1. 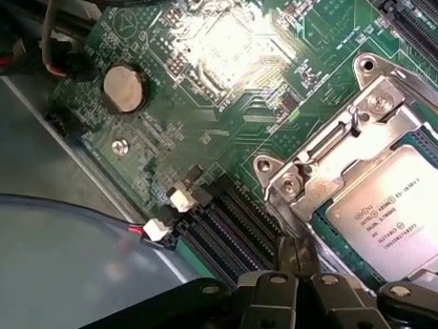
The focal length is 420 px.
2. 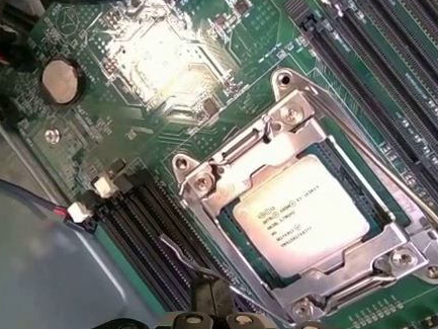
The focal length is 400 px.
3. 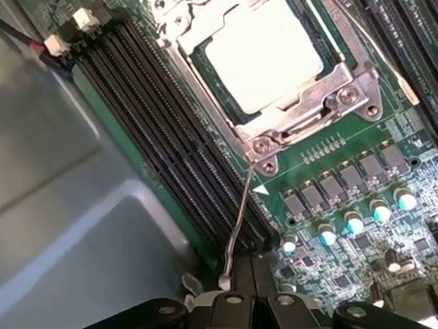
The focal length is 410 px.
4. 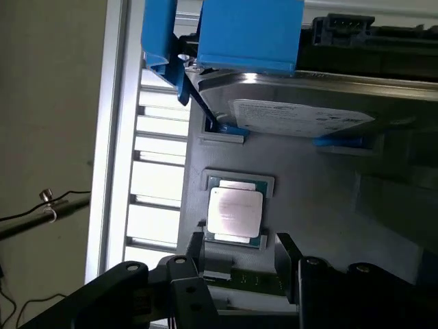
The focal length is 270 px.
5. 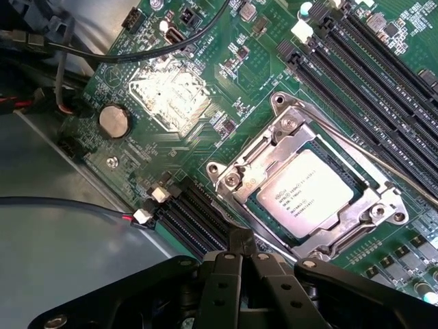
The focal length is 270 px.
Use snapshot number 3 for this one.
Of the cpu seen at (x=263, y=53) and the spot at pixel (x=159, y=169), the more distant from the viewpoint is the spot at pixel (x=159, y=169).
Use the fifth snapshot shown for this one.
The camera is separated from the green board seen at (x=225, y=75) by 0.15m.
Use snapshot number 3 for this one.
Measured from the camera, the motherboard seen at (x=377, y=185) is 0.20m away.
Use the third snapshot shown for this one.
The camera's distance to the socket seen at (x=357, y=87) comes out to 0.18m.
